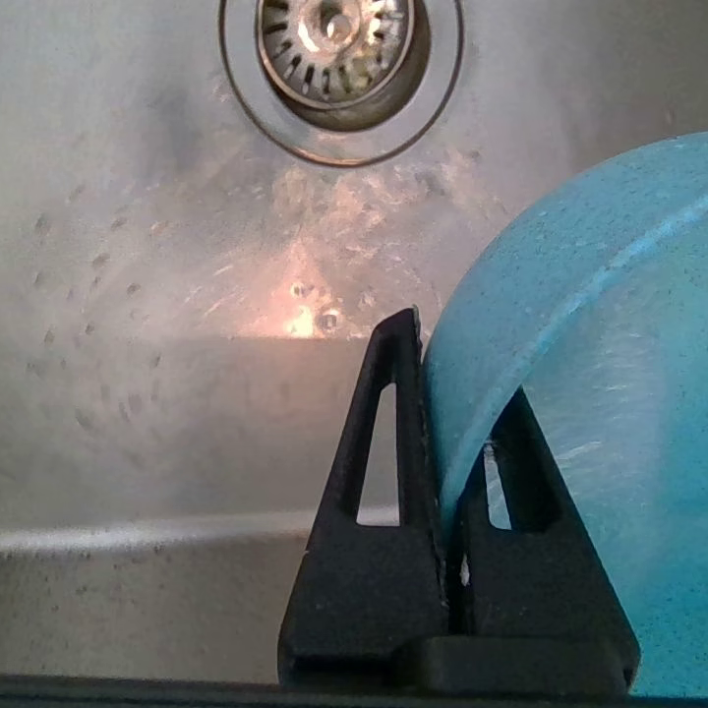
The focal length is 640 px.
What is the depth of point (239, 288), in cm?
34.0
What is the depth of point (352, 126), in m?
0.332
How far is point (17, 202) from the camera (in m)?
0.297
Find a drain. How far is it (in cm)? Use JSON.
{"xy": [342, 89], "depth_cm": 32.5}
